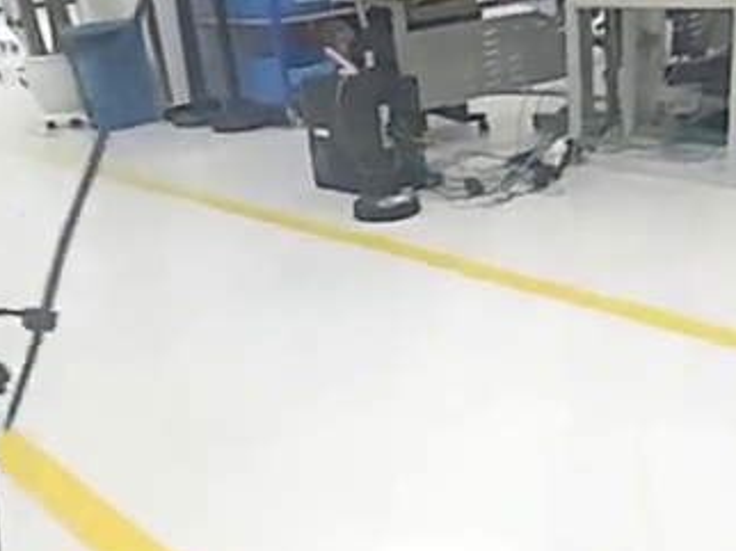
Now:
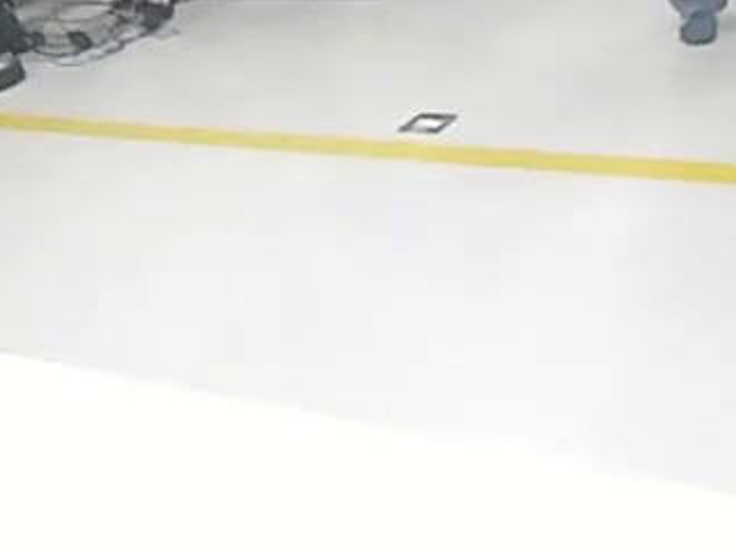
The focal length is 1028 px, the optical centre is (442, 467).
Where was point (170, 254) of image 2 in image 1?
[521, 402]
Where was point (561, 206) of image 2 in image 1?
out of view
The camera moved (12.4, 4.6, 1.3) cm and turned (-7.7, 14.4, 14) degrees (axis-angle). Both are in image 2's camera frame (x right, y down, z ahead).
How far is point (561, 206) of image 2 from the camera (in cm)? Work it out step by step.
Match in image 1: out of view, so can't triangulate
Depth by eye ≈ 209.3 cm
